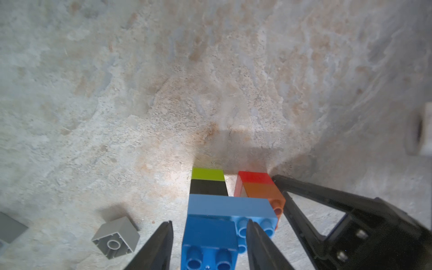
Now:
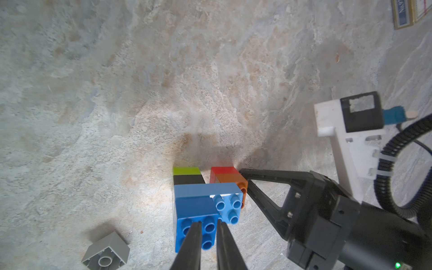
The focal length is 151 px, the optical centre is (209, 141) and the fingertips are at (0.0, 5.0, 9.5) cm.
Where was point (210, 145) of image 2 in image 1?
[241, 141]
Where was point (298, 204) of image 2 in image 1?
[361, 248]
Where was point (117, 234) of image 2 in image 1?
[128, 219]
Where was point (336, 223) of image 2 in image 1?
out of view
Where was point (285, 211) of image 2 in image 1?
[334, 248]
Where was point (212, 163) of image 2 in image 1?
[239, 164]
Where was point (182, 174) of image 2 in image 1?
[201, 178]
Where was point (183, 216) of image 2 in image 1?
[190, 243]
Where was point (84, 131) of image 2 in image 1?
[100, 106]
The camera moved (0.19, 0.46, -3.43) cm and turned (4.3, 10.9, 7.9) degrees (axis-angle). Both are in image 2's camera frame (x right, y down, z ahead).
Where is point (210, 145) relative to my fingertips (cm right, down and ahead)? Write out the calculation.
Match in image 1: (241, 141)
Lens distortion: small
With the camera's turn undone = (241, 141) rotated by (-4.3, -10.9, -7.9) degrees = (212, 150)
Parallax in y = 150 − 145 = 5 px, too small to triangulate
Depth by eye ≈ 18.0 cm
Right of the camera = (x − centre x) × depth ÷ focal length = (210 − 209) × 18.0 ÷ 151 = 0.1 cm
Down from the camera = (y − centre y) × depth ÷ focal length = (145 − 141) × 18.0 ÷ 151 = 0.5 cm
Offset = (right, down, depth) − fingertips = (0.1, 0.5, 18.0) − (0.0, 5.0, 9.5) = (0.1, -4.5, 8.5) cm
Between the fingers? no
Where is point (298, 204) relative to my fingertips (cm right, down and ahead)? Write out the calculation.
Match in image 1: (361, 248)
Lens distortion: small
With the camera's turn undone = (361, 248) rotated by (-4.3, -10.9, -7.9) degrees = (329, 229)
Parallax in x = 329 − 298 = 31 px
Pixels from centre = 329 − 209 = 120 px
Depth = (focal length × move right − pixels from centre × move ahead) ÷ parallax = (151 × 0.19 − 120 × (-3.43)) ÷ 31 = (28.69 − (-411.6)) ÷ 31 = 440.29 ÷ 31 = 14.2 cm
Right of the camera ≈ 8.4 cm
Down from the camera ≈ 5.5 cm
Offset = (right, down, depth) − fingertips = (8.4, 5.5, 14.2) − (0.0, 5.0, 9.5) = (8.4, 0.5, 4.7) cm
Between the fingers? no
